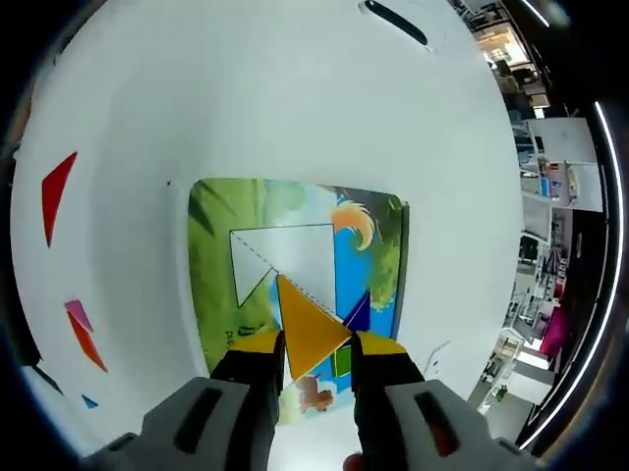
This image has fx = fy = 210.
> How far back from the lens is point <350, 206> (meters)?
0.137
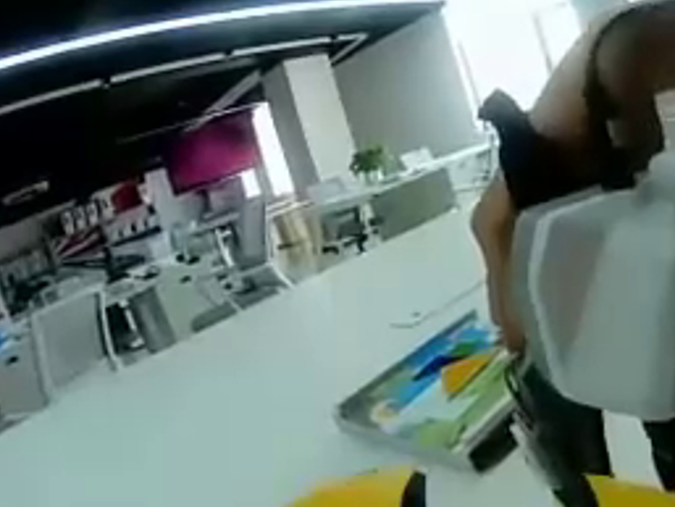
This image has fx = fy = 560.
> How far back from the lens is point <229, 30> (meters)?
4.876
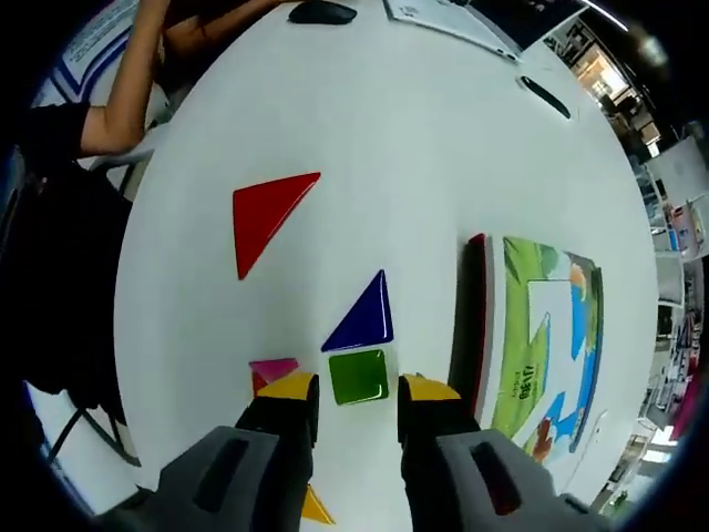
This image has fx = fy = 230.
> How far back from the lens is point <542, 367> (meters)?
0.116
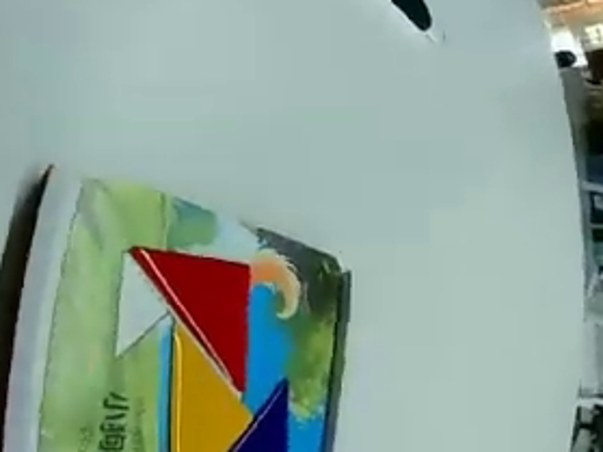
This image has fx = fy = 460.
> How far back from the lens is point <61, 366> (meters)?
0.146
